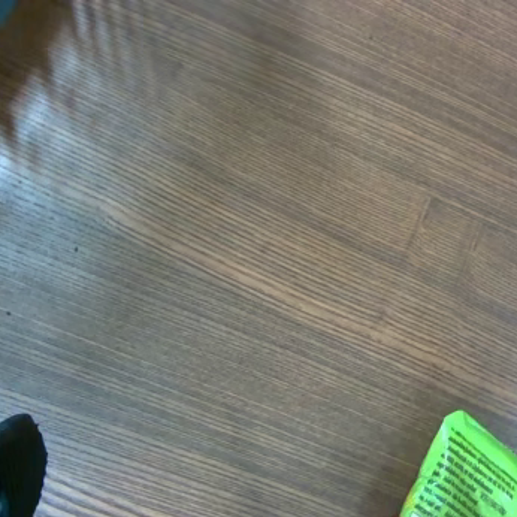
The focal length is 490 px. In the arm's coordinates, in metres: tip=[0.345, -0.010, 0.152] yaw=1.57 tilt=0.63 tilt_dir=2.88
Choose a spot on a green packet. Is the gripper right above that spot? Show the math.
Green packet: pixel (471, 498)
Spot straight below the gripper: (230, 379)
Error right in the image: about 0.125 m
Error up in the image: about -0.061 m
Image right, in the arm's axes = (cos(yaw), sin(yaw)) = (cos(1.57), sin(1.57)) = (0.001, 1.000)
Image up, in the arm's axes = (-sin(yaw), cos(yaw)) = (-1.000, 0.001)
Move = error right * image right + error up * image up = 0.125 * (0.001, 1.000) + (-0.061) * (-1.000, 0.001) = (0.061, 0.125) m
Goal = tip + move = (0.345, -0.010) + (0.061, 0.125) = (0.406, 0.115) m
Distance to move = sqrt(0.061^2 + 0.125^2) = 0.139 m
Lined up (within 0.02 m)? 0.139 >= 0.02, so no
